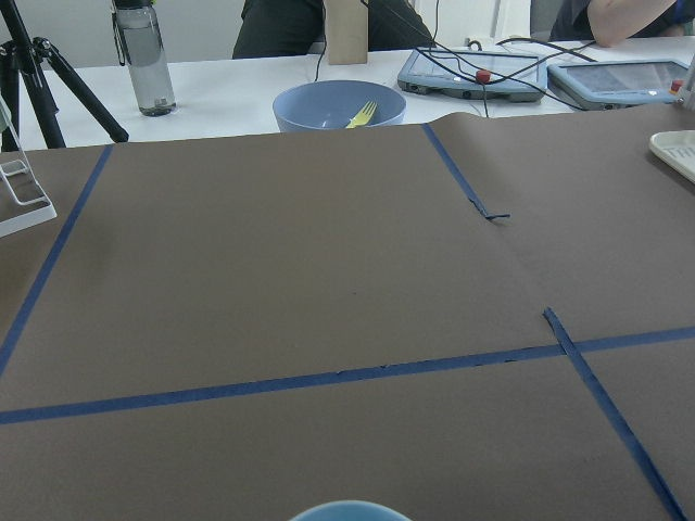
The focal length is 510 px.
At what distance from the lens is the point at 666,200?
0.516m

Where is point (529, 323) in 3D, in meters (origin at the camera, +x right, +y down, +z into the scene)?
(0.137, 0.046, 0.382)

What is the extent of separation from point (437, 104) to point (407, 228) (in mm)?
574

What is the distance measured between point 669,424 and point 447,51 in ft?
3.333

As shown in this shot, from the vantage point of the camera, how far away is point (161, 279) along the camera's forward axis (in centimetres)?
42.5

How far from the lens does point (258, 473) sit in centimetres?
29.0

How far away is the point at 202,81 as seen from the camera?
1088mm

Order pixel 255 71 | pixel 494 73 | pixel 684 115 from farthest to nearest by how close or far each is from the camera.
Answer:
pixel 255 71 > pixel 494 73 > pixel 684 115

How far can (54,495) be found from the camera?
28.1cm

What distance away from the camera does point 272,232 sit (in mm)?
476

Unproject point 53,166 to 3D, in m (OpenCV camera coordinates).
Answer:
(-0.339, -0.112, 0.580)

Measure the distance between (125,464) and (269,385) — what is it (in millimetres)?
96

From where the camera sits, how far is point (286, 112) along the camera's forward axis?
2.475ft

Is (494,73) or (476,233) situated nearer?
(476,233)

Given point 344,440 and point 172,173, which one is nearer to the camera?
point 344,440

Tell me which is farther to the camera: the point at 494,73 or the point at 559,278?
the point at 494,73

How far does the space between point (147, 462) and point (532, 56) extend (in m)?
1.123

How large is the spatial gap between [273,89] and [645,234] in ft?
2.620

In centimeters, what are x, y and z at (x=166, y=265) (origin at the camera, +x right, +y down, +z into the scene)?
(-15.8, 0.2, 43.9)

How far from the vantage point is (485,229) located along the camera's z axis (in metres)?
0.479

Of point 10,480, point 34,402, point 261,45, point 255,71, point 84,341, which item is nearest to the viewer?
point 10,480

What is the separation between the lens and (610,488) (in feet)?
0.922

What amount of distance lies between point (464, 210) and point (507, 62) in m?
0.729
